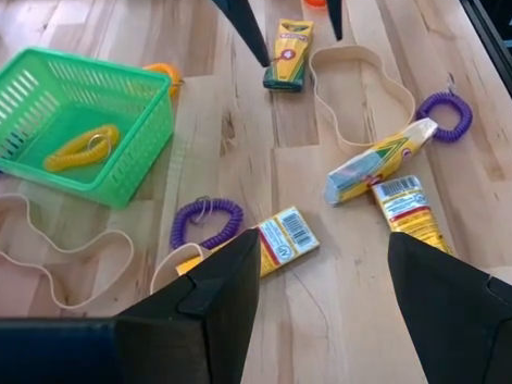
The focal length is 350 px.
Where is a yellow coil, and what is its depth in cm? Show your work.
Position in the image: (71, 157)
Endpoints: (44, 166), (118, 136)
Span in pixels = √((118 - 44)² + (166 - 136)²) = 80 px
Physical span ≈ 6.7 cm
Depth = focal length × physical span / span in pixels = 350 × 6.7 / 80 = 29.3 cm
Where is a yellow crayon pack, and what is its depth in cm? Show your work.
Position in the image: (284, 77)
Endpoints: (274, 52), (305, 58)
Span in pixels = √((305 - 274)² + (58 - 52)²) = 32 px
Physical span ≈ 3.1 cm
Depth = focal length × physical span / span in pixels = 350 × 3.1 / 32 = 33.9 cm
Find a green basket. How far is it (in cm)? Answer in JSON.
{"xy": [57, 95], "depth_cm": 33.9}
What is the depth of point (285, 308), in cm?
24.0
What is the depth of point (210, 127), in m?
0.328
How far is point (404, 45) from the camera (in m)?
0.374
